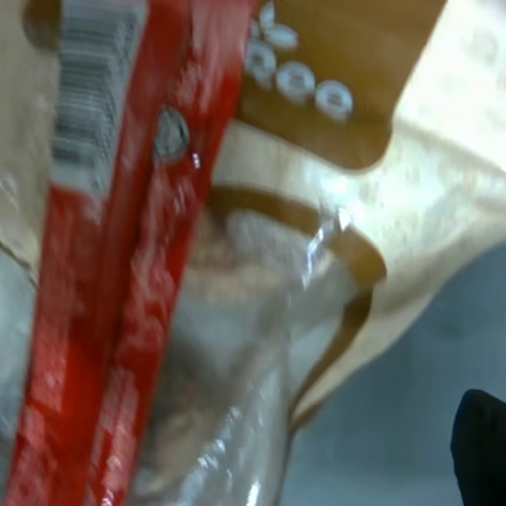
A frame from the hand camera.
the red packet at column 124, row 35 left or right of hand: Left
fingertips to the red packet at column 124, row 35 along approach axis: 0.009 m
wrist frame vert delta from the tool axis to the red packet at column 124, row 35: Up by 0.072 m
